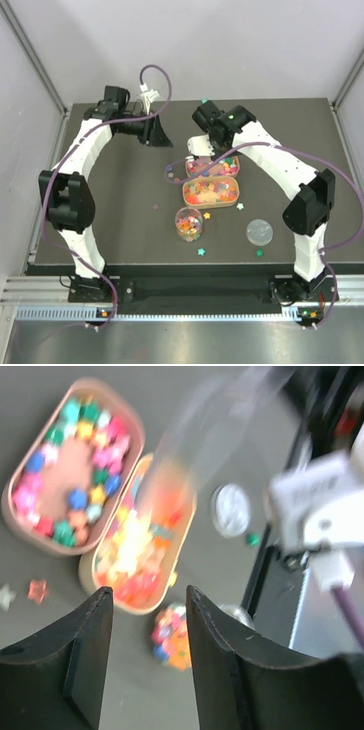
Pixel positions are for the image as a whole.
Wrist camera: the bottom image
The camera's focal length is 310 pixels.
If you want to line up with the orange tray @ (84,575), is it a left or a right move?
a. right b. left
b
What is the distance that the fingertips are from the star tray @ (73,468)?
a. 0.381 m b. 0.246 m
b
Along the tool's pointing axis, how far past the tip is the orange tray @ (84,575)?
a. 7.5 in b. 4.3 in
b
